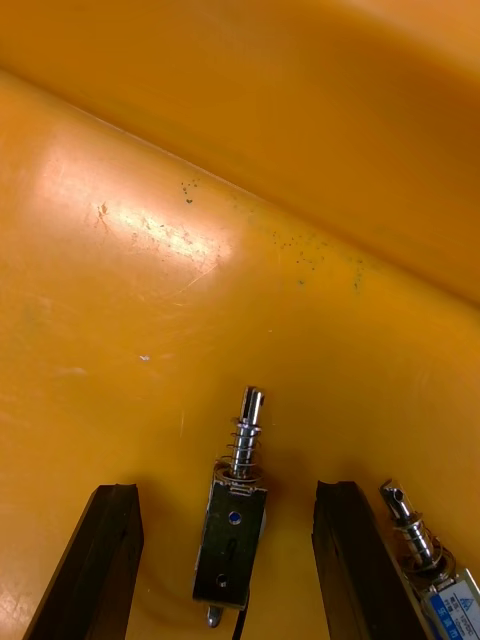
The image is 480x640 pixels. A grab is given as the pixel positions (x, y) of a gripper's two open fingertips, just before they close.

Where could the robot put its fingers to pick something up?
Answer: [[167, 473], [304, 497]]

